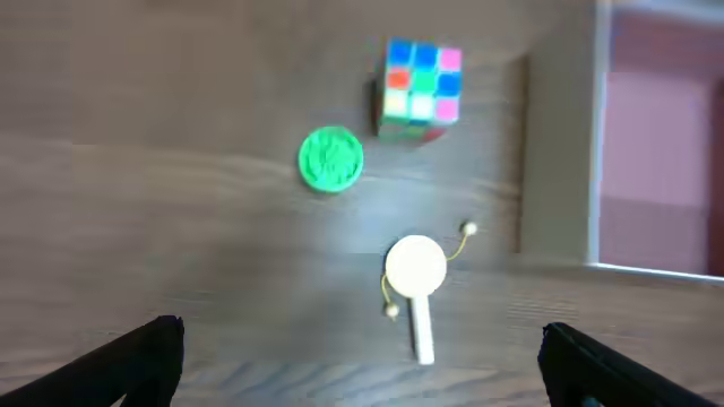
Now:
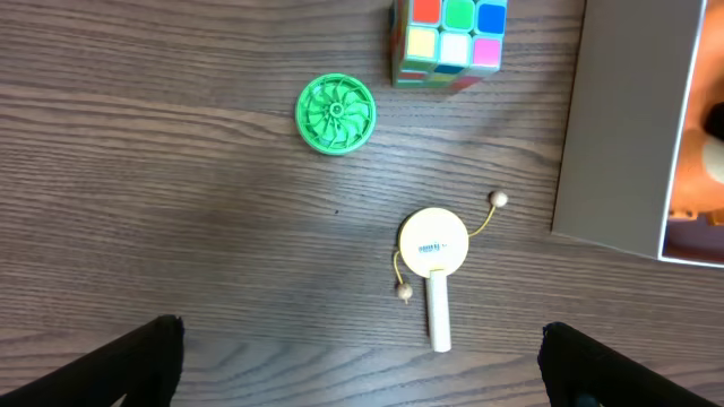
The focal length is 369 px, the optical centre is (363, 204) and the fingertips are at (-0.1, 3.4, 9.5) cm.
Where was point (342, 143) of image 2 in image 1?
[336, 182]
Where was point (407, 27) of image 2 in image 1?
[385, 92]
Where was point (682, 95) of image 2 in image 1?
[590, 146]
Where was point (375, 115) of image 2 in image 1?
[362, 159]
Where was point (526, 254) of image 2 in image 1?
[496, 276]
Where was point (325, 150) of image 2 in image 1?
[321, 189]
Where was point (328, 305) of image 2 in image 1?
[324, 325]
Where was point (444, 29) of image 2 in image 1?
[413, 93]
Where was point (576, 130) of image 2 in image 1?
[531, 171]
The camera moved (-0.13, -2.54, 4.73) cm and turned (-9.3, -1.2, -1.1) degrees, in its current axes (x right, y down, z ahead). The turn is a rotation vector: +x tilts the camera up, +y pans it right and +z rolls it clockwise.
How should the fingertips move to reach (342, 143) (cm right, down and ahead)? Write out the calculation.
Same point in image 1: (336, 182)
Lens distortion: small
Corrected for the turn = (336, 182) rotated by (9.3, 1.2, 1.1) degrees = (344, 120)
Parallax in y = 120 - 143 = -23 px
Pixels from centre = 120 - 204 = -84 px
Depth = (focal length × move down - pixels from centre × move ahead) / parallax = (369 × (-2.54) - (-84) × 4.73) / (-23) = (-937.26 - (-397.32)) / (-23) = -539.94 / (-23) = 23.5 cm
Right of the camera = (x - centre x) × depth / focal length = (342 - 363) × 23.5 / 369 = -1.3 cm
Down from the camera = (y - centre y) × depth / focal length = (143 - 204) × 23.5 / 369 = -3.9 cm
Offset = (right, down, depth) - fingertips = (-1.3, -3.9, 23.5) - (-0.1, 3.4, 9.5) = (-1.2, -7.3, 14.0) cm
Would closing now pinch that exact spot? no
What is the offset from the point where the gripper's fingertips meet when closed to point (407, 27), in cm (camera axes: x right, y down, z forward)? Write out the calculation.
Same point in image 1: (385, 92)
Lens distortion: small
Corrected for the turn = (385, 92) rotated by (9.3, 1.2, 1.1) degrees = (397, 23)
Parallax in x = 397 - 407 = -10 px
Pixels from centre = 397 - 363 = 34 px
Depth = (focal length × move right - pixels from centre × move ahead) / parallax = (369 × (-0.13) - 34 × 4.73) / (-10) = (-47.97 - 160.82) / (-10) = -208.79 / (-10) = 20.9 cm
Right of the camera = (x - centre x) × depth / focal length = (407 - 363) × 20.9 / 369 = 2.5 cm
Down from the camera = (y - centre y) × depth / focal length = (27 - 204) × 20.9 / 369 = -10.0 cm
Offset = (right, down, depth) - fingertips = (2.5, -10.0, 20.9) - (-0.1, 3.4, 9.5) = (2.6, -13.4, 11.4) cm
Would closing now pinch that exact spot? no
